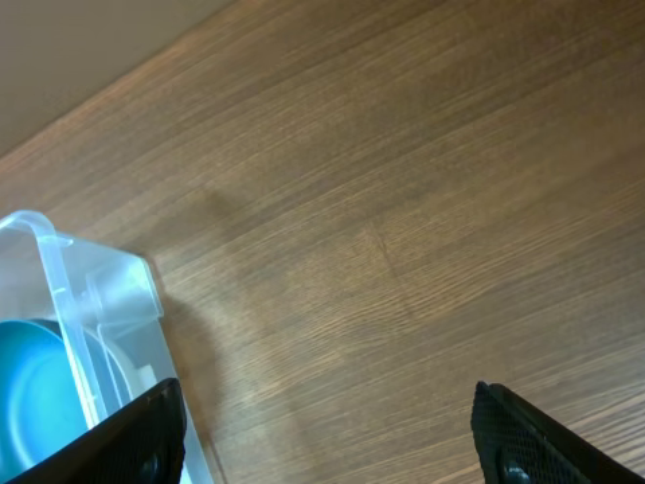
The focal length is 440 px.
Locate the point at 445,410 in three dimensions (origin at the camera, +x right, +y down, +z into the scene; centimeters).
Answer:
(10.4, 14.2, 36.3)

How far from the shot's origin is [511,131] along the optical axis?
1.240ft

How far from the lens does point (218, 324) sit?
0.428 m

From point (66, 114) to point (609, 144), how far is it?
562 millimetres

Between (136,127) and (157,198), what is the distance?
0.088 metres

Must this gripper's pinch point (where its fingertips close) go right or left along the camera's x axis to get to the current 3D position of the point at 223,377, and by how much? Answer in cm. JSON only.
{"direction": "left", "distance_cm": 9.7}

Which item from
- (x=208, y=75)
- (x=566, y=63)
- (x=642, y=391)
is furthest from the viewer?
(x=208, y=75)

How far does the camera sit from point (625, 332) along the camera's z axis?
1.099 feet

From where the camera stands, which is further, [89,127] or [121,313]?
[89,127]

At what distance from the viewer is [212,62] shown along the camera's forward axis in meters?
0.468

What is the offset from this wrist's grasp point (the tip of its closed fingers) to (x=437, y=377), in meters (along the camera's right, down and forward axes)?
(0.095, 0.081, 0.274)

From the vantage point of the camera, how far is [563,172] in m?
0.362

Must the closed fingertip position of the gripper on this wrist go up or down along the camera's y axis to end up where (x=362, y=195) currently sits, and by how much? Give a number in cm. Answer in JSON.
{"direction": "up", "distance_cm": 7.8}

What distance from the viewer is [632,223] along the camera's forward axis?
343 millimetres

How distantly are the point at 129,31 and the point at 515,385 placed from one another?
498 mm

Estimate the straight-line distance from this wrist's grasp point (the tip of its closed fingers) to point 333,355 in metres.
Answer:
0.307

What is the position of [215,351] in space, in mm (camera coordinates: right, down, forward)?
(-102, 106, 425)

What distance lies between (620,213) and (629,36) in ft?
0.510

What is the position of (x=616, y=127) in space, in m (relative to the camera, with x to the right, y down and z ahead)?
(0.249, -0.097, 0.355)

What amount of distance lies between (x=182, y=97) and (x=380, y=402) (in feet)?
1.212

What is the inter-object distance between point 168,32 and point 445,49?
0.961ft

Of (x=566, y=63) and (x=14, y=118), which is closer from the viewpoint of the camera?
(x=566, y=63)

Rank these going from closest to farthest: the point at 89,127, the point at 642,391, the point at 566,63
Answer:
the point at 642,391, the point at 566,63, the point at 89,127

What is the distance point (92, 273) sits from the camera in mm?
371

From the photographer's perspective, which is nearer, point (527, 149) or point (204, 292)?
point (527, 149)

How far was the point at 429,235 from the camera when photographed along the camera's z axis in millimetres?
385

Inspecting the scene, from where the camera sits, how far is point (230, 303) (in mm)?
427
